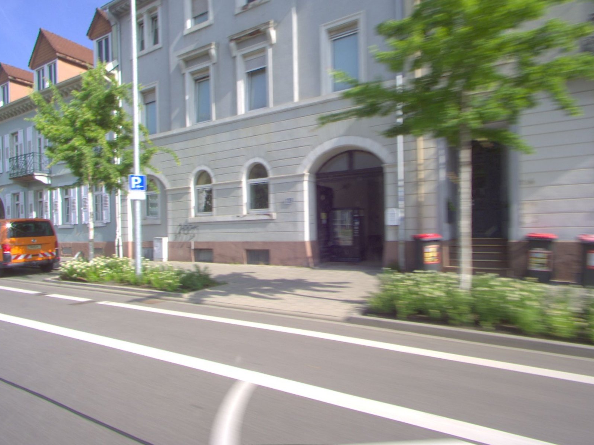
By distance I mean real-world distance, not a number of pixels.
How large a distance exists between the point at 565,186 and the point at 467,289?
459cm

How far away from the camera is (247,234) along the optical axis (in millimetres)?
13086

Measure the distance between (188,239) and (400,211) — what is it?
8.51 meters

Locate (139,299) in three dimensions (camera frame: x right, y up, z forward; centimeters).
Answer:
(-378, -176, 865)

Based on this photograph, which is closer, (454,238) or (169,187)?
(454,238)

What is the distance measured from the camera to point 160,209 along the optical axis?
1564 centimetres

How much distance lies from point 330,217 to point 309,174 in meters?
1.88

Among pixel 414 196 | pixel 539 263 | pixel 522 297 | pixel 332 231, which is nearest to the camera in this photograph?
pixel 522 297

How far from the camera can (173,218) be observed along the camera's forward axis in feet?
49.4

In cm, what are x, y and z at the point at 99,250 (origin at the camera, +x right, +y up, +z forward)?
(-966, -130, 1768)

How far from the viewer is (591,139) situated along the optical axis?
8269mm

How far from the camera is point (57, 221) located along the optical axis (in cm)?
1952

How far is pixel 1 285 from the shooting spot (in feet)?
37.2

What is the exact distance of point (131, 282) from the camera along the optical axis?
9621 mm

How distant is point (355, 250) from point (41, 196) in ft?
62.0

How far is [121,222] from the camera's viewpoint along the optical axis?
16781 millimetres

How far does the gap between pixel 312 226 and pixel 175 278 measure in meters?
4.82

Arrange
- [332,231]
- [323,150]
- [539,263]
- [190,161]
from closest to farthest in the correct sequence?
[539,263] < [323,150] < [332,231] < [190,161]

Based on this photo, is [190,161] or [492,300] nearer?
[492,300]

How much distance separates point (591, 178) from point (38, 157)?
25.1 metres

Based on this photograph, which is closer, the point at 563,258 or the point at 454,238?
the point at 563,258

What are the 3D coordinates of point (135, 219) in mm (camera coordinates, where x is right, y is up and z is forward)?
(-7381, 124, 16549)

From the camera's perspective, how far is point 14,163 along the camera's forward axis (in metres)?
22.3
